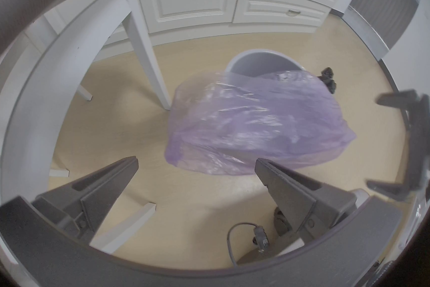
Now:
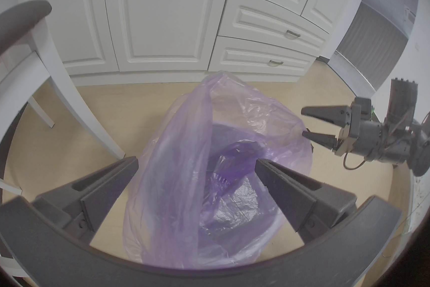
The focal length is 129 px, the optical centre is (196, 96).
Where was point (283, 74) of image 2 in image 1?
[301, 25]
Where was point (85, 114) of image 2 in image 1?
[151, 56]
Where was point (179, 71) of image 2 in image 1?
[206, 25]
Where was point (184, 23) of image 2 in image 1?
out of view
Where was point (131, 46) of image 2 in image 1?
[159, 5]
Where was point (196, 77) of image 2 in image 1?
[221, 30]
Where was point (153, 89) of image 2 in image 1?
[183, 46]
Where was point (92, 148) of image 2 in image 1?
[138, 107]
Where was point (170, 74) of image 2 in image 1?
[197, 29]
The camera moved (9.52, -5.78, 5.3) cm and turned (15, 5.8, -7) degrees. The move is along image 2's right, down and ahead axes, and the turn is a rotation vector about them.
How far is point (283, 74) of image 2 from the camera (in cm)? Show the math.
In image 1: (301, 25)
Lens distortion: too large to triangulate
Depth ≈ 76.2 cm
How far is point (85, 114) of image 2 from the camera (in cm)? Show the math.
In image 1: (151, 56)
Lens distortion: too large to triangulate
Depth ≈ 18.6 cm
